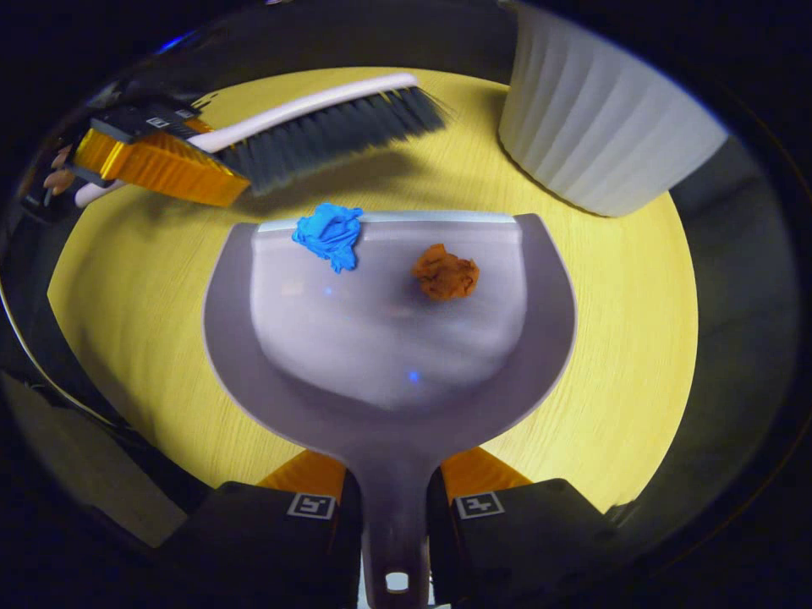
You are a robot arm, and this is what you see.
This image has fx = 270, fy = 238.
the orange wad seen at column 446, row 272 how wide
4.0 cm
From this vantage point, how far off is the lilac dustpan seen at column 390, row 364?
16.1 cm
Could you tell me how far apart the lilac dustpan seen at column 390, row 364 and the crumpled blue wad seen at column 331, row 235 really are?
9.8 cm
